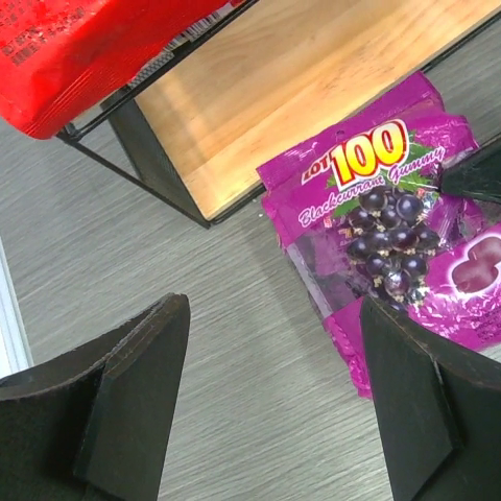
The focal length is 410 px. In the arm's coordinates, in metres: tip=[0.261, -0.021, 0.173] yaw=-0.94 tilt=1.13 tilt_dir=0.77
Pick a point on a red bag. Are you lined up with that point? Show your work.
Red bag: at (42, 60)
Where the gripper would land, going straight down: (323, 321)
Error right in the picture ≈ -0.068 m
Error up in the picture ≈ 0.080 m
Picture right, in the arm's axes = (cos(yaw), sin(yaw)) = (cos(-0.94), sin(-0.94)) = (0.590, -0.808)
Picture up, in the arm's axes = (-sin(yaw), cos(yaw)) = (0.808, 0.590)
Move = error right * picture right + error up * picture up = -0.068 * (0.590, -0.808) + 0.080 * (0.808, 0.590) = (0.025, 0.102) m
Goal = tip + move = (0.261, -0.021) + (0.025, 0.102) = (0.286, 0.081) m
Length of the move = sqrt(0.025^2 + 0.102^2) = 0.105 m
Lined up (within 0.02 m)? 0.105 >= 0.02, so no
